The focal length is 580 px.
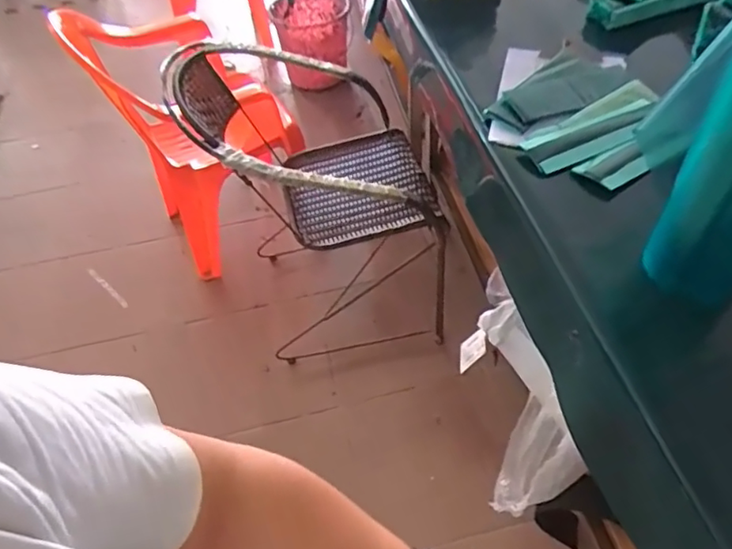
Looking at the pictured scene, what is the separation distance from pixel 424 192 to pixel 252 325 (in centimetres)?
69.2

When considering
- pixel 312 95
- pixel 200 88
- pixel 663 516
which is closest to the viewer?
pixel 663 516

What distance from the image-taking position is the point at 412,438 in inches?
58.45

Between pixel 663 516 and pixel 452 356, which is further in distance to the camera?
pixel 452 356

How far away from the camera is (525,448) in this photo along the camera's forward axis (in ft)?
3.958

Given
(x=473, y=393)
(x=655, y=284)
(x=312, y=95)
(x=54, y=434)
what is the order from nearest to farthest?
(x=54, y=434), (x=655, y=284), (x=473, y=393), (x=312, y=95)

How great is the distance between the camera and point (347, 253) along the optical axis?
1705 mm

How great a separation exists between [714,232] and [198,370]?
1.411m

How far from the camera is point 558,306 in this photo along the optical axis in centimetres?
85.0

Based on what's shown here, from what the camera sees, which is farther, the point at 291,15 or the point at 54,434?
the point at 291,15

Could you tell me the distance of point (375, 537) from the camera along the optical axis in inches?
15.48

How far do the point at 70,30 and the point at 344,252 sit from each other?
42.39 inches

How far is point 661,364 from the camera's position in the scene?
0.812 m

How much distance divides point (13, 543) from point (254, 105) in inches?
55.66

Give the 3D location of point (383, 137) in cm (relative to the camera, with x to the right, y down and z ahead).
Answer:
(4.9, -38.0, 160.8)

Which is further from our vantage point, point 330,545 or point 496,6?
point 496,6

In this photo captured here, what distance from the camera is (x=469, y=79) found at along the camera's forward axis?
1.518 meters

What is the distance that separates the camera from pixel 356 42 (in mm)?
2467

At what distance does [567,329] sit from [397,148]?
2.902ft

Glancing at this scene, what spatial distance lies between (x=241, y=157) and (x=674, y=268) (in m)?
0.749

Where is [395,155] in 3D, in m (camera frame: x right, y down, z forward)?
(0.080, -0.322, 1.571)

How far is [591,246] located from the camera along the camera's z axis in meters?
0.891

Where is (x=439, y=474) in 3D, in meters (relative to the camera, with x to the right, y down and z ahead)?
(0.178, 0.487, 1.414)
